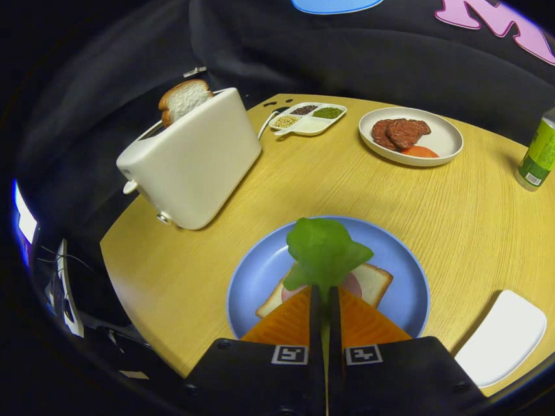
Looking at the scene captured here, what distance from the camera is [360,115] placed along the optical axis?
0.438m

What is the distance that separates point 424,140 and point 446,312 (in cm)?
35.0

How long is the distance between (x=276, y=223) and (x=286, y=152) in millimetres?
183

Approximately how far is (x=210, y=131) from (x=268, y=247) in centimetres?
19.6

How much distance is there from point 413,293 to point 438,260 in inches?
2.44

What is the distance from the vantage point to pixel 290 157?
15.35 inches

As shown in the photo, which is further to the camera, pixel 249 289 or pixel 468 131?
pixel 468 131

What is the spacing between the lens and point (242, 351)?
67 mm

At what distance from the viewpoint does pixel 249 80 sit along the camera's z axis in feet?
2.394

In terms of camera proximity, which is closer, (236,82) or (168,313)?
(168,313)

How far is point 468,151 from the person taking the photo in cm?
26.8

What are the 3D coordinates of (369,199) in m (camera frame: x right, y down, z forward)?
(0.127, -0.013, 0.275)

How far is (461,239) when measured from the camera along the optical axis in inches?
7.36

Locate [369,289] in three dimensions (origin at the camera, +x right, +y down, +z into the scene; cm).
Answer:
(8.5, 9.1, 17.6)

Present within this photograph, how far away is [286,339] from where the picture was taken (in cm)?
8.2

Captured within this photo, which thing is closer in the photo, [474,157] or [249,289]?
[249,289]

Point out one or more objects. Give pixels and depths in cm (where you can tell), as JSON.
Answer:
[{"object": "white plate", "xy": [442, 137], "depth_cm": 30.5}, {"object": "blue plate", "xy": [406, 270], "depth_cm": 18.0}, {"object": "white toaster", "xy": [192, 160], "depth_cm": 26.5}, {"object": "leafy greens", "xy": [325, 251]}, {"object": "wooden table", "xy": [478, 225], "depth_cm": 18.6}, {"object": "white tray", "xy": [500, 338]}]

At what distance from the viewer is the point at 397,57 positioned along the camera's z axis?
337mm
